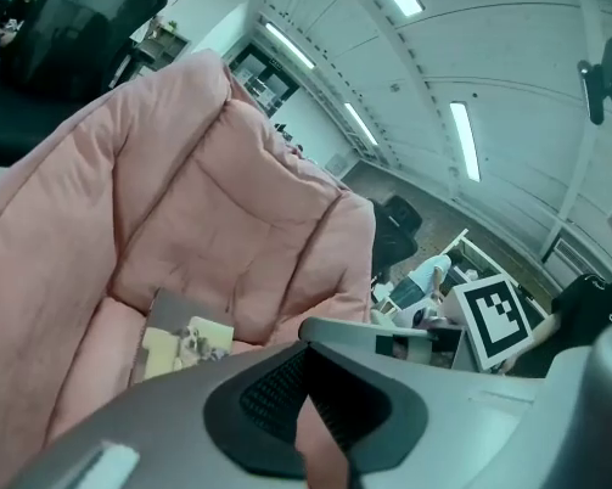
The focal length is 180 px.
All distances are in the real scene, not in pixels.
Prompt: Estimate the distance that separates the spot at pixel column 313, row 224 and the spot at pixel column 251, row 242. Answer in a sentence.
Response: Measured in 3D, the distance from the spot at pixel column 313, row 224 to the spot at pixel column 251, row 242 is 17.8 centimeters.

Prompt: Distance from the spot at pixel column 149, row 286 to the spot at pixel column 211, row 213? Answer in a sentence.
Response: Measured point to point, the spot at pixel column 211, row 213 and the spot at pixel column 149, row 286 are 18.6 centimeters apart.

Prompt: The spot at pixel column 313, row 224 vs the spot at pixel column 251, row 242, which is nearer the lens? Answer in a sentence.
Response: Checking the spot at pixel column 313, row 224 against the spot at pixel column 251, row 242, the one with less depth is the spot at pixel column 251, row 242.

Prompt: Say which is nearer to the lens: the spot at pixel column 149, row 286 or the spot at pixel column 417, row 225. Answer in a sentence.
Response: Between the spot at pixel column 149, row 286 and the spot at pixel column 417, row 225, the one more in the foreground is the spot at pixel column 149, row 286.

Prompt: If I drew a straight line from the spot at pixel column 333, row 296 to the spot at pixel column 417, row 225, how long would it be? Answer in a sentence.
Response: The estimated distance from the spot at pixel column 417, row 225 to the spot at pixel column 333, row 296 is 107.8 centimeters.

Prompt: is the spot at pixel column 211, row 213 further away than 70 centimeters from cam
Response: nope

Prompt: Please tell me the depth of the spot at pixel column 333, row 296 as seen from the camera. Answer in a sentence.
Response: From where the picture was taken, the spot at pixel column 333, row 296 is about 43.6 centimeters away.

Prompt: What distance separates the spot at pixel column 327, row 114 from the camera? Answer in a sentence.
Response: In camera coordinates, the spot at pixel column 327, row 114 has a depth of 465.6 centimeters.

